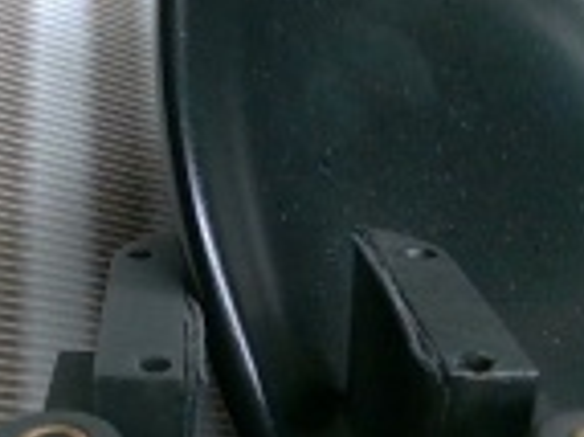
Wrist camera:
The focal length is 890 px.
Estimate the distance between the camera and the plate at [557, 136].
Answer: 0.209 metres
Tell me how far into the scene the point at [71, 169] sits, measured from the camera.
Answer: 0.145 metres
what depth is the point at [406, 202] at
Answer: 0.169 metres
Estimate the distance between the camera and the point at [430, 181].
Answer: 0.176 metres
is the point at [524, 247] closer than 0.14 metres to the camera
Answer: no
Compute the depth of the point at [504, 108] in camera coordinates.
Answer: 0.201 metres
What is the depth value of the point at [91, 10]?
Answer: 0.163 metres
